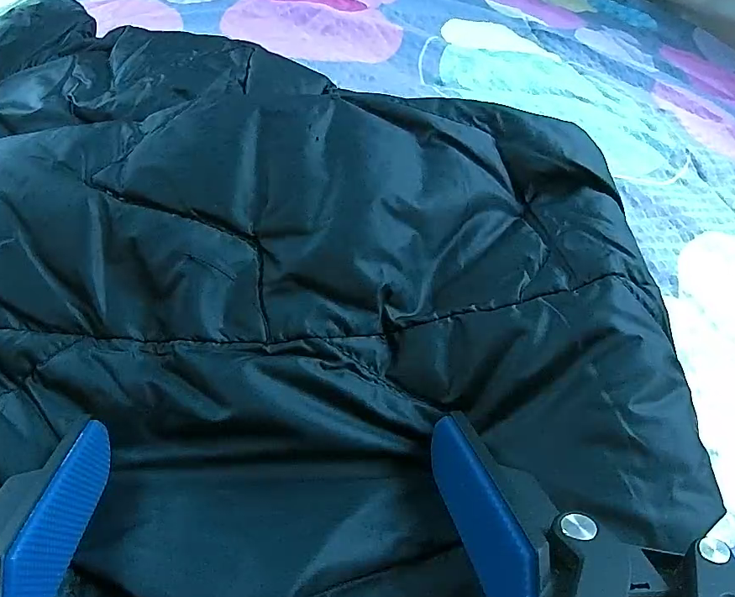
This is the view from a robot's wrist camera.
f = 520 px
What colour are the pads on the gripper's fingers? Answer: The pads on the gripper's fingers are blue.
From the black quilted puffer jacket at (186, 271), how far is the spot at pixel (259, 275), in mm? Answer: 19 mm
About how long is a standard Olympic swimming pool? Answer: 50 metres
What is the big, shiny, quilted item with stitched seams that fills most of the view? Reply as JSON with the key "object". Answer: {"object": "puffer jacket"}
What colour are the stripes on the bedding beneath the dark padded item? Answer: It has rounded blotches, not stripes.
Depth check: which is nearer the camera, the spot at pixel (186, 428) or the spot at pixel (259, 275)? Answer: the spot at pixel (186, 428)
